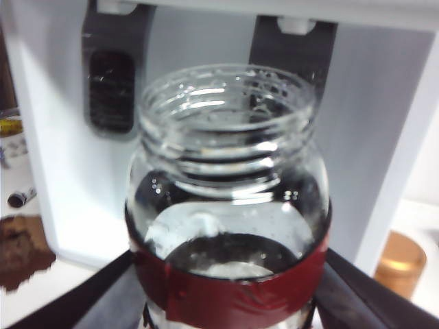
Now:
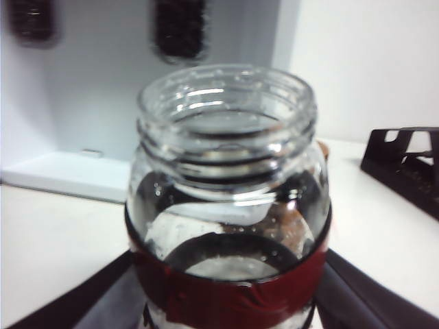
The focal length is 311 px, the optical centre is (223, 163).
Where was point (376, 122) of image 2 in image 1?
out of view
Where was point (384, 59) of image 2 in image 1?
out of view
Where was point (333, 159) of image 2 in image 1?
[408, 226]
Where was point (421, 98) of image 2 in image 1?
out of view
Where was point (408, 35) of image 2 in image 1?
out of view
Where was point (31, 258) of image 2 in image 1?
out of view
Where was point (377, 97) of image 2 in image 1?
out of view
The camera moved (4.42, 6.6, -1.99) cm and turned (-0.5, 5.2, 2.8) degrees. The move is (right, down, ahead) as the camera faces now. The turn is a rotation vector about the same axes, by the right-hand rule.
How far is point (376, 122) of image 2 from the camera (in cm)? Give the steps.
Match in image 1: out of view, so can't triangulate
Depth ≈ 45.5 cm
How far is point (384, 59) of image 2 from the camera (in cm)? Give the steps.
Match in image 1: out of view, so can't triangulate
Depth ≈ 41.8 cm
